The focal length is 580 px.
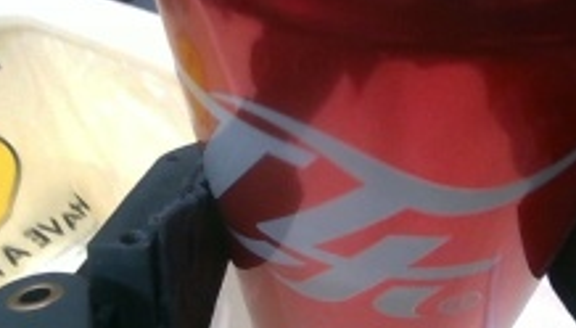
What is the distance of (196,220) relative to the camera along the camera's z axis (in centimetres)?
8.2

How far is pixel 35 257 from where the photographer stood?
336 mm

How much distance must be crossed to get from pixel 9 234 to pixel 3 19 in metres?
0.118

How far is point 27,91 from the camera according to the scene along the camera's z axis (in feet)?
0.953

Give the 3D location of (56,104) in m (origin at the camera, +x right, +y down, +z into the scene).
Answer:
(-0.116, -0.030, 0.297)

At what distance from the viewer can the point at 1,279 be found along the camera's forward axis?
1.067ft

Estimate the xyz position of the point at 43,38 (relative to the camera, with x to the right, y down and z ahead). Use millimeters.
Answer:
(-112, -58, 271)

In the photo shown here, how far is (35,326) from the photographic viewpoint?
0.062 meters

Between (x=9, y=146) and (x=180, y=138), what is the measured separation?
3.80 inches

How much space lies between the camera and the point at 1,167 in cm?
30.1

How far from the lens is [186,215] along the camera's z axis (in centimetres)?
7.9

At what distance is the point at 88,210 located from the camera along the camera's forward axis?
34.7 cm

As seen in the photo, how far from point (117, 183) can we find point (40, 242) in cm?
5.9

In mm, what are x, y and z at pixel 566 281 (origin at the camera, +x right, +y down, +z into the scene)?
(44, 19, 88)

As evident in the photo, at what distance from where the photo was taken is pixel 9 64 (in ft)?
0.918
